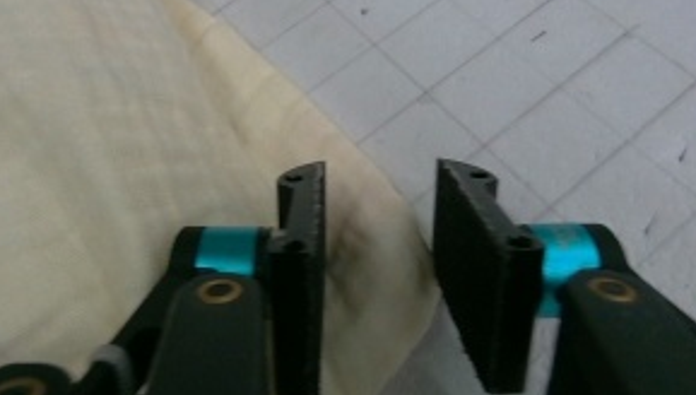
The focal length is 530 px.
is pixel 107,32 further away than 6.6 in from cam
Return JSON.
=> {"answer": false}
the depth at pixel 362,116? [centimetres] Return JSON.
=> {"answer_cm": 12.5}
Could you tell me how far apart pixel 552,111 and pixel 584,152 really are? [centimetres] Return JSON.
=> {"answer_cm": 1.2}
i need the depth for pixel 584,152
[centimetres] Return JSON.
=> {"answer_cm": 11.6}
